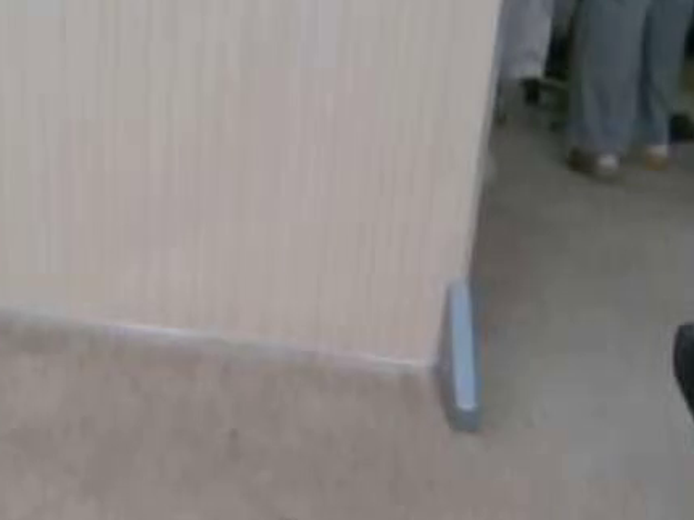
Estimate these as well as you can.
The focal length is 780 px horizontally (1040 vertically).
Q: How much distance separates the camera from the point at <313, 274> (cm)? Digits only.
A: 114.6
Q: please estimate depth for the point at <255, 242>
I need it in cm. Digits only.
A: 112.7
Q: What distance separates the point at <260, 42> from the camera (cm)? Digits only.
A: 103.9
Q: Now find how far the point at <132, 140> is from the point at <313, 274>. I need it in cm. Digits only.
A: 29.3
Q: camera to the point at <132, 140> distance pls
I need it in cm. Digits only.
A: 107.0
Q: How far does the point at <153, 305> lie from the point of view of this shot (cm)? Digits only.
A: 114.8
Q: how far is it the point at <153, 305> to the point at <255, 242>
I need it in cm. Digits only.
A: 17.1
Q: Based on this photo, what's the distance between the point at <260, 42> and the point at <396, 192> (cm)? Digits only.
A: 24.4
